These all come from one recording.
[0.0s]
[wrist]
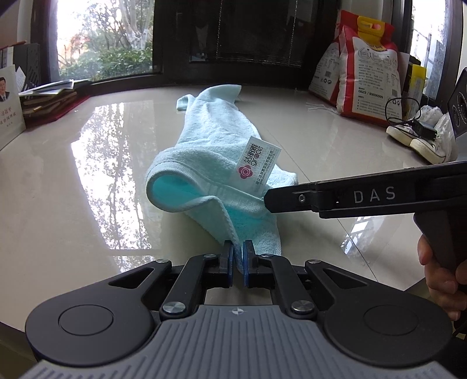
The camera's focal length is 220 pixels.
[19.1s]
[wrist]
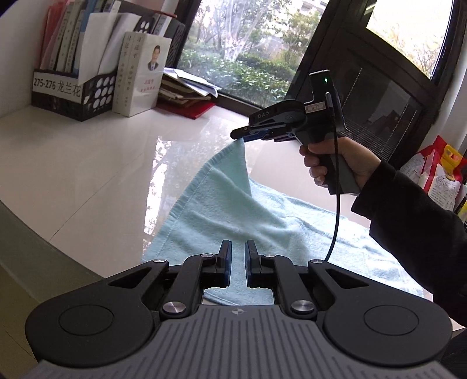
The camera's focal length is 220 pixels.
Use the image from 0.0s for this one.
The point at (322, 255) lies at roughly 17.4 centimetres from the camera.
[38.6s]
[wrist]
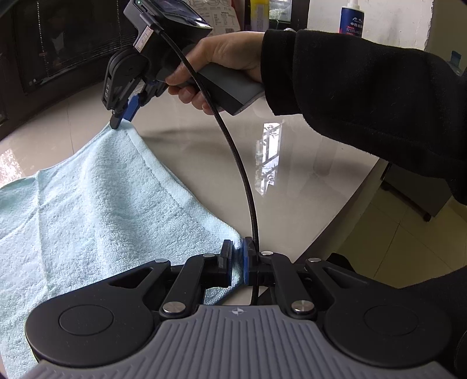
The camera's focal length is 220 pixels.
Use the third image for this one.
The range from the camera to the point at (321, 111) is 15.9 centimetres.
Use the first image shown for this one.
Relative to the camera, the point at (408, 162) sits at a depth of 37.1 centimetres.
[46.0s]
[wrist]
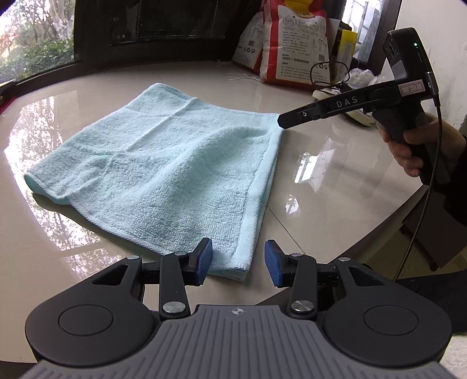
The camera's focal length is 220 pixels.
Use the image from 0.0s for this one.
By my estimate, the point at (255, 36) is 71.7 centimetres from the camera.
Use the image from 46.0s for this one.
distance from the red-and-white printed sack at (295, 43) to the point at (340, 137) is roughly 35.0 centimetres
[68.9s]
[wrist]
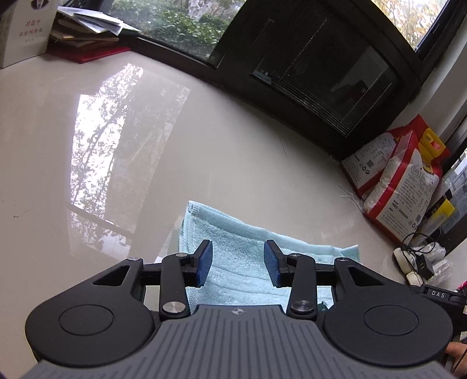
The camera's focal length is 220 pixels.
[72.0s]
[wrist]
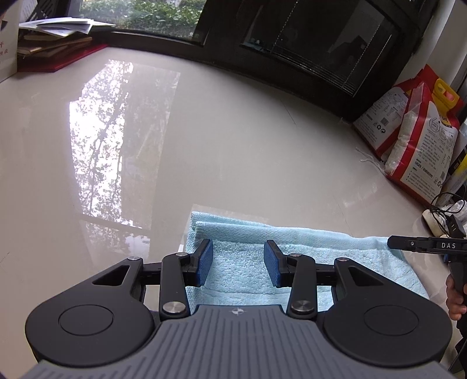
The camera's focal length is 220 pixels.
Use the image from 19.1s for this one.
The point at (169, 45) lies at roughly 52.2 centimetres from the camera.
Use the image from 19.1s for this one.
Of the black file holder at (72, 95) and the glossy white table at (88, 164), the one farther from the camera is the black file holder.
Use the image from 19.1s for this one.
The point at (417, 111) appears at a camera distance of 77.4 centimetres.
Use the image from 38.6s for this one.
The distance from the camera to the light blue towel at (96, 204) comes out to 18.5 centimetres.
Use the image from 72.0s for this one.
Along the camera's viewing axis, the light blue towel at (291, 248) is 18.1 centimetres out.
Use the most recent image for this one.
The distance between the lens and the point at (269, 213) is 23.7 centimetres.
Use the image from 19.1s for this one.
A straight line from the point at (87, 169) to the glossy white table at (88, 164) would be 1.6 centimetres long.
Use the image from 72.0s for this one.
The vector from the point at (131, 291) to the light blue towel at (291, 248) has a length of 14.3 centimetres.
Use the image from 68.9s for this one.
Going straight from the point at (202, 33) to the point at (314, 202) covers 65.3 centimetres.
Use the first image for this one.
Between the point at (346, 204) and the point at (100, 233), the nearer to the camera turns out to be the point at (346, 204).
